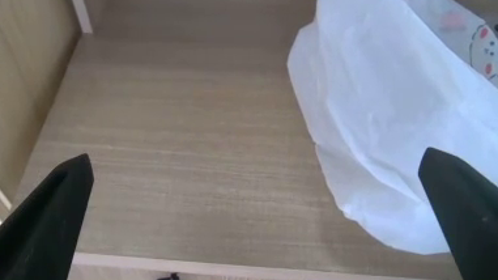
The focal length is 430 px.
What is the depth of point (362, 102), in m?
0.364
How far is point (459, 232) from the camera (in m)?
0.107
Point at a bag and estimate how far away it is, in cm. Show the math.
Pixel: (424, 97)
Opposite edges: (337, 207), (480, 73)
Span in pixels = sqrt((480 - 337)^2 + (207 - 73)^2) = 196 px
Real span: about 14.9 cm
Distance = focal length * real span / span in pixels = 430 * 14.9 / 196 = 32.7 cm
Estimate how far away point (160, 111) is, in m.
0.484
